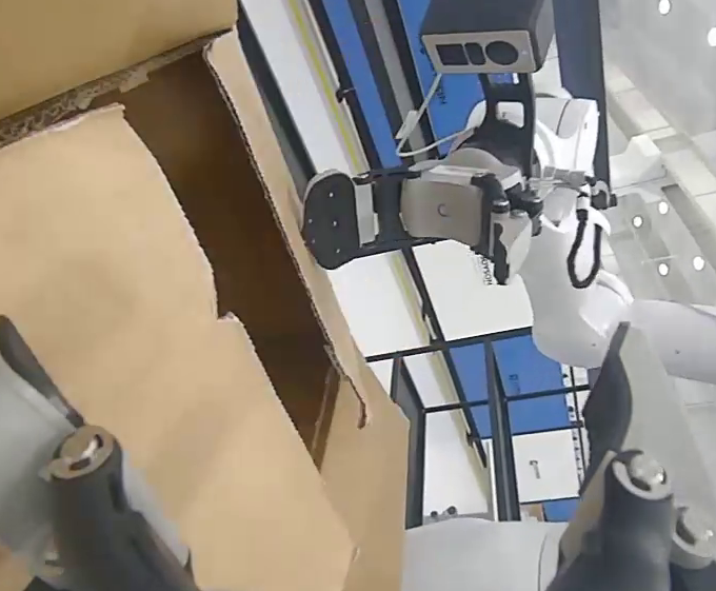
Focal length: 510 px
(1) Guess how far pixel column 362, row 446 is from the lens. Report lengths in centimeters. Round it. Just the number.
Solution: 36
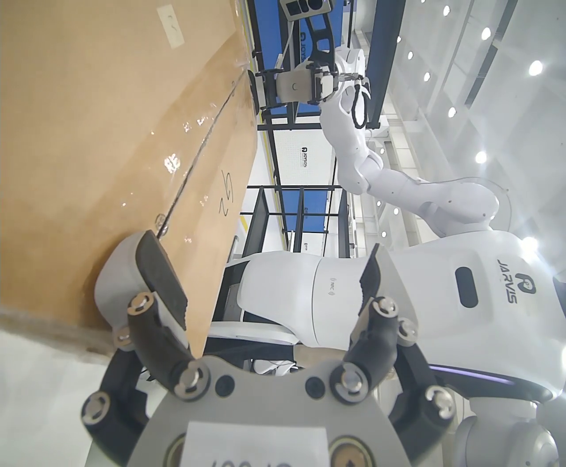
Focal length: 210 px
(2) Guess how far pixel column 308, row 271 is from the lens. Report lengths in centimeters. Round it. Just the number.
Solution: 49
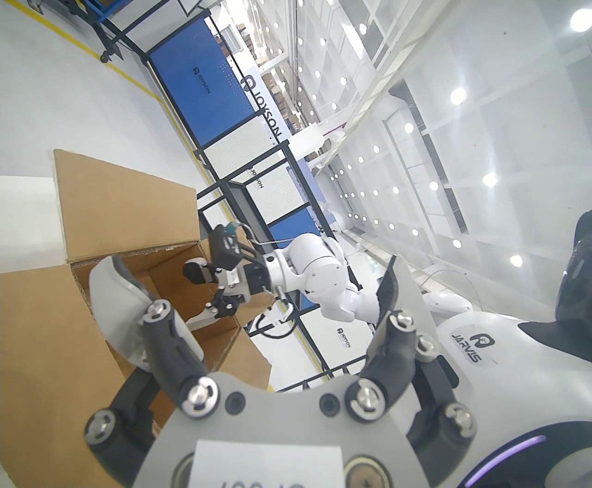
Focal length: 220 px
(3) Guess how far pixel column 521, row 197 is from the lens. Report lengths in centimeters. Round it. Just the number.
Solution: 364
